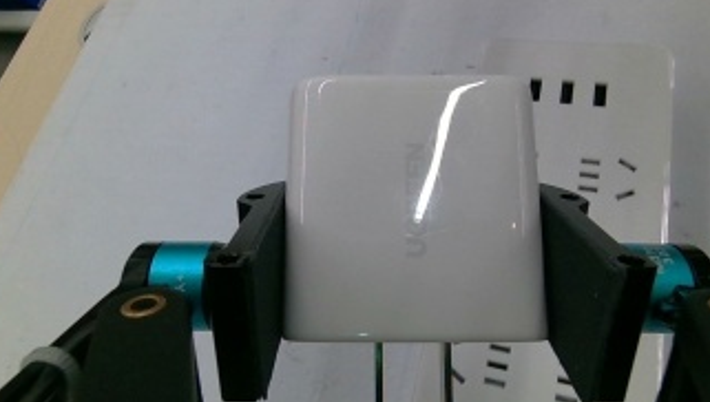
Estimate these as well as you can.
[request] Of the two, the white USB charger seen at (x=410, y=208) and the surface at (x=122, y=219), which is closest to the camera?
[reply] The white USB charger seen at (x=410, y=208) is the nearer one.
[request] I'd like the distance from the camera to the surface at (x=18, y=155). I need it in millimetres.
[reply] 341 millimetres.
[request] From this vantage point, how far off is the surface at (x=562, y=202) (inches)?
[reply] Around 3.7 inches.
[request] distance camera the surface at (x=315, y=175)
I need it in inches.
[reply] That's 3.9 inches.
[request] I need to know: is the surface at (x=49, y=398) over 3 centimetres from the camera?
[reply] Yes
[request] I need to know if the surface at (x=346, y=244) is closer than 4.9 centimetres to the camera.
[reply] No
